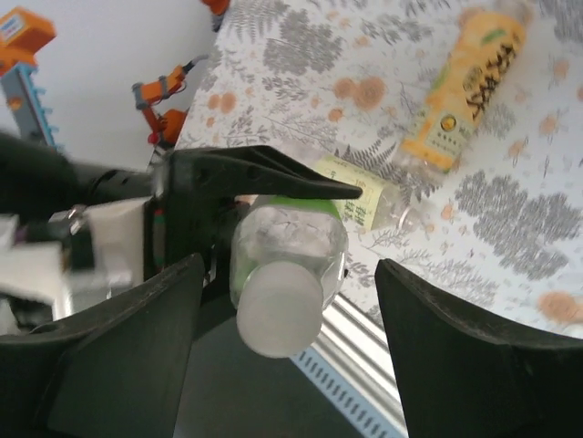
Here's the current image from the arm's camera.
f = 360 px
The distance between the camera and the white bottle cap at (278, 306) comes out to 13.0 cm.
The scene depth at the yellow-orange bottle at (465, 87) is 35.9 cm.
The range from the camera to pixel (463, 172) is 41.1 cm.
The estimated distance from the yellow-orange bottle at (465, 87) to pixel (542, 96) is 8.7 cm.
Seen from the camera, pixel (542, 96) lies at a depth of 36.9 cm.
